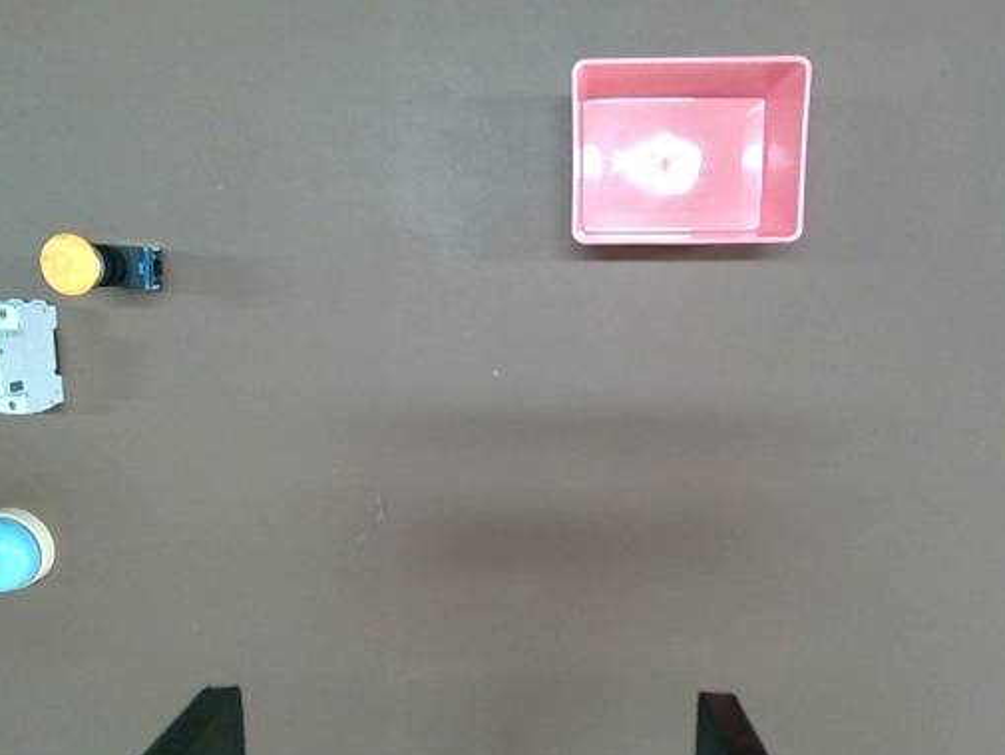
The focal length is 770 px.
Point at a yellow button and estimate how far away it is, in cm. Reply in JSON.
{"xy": [70, 259], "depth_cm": 48.2}
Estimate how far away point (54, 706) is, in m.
0.633
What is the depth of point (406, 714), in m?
0.626
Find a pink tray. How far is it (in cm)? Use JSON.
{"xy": [689, 144], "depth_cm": 53.2}
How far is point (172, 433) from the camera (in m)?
0.584
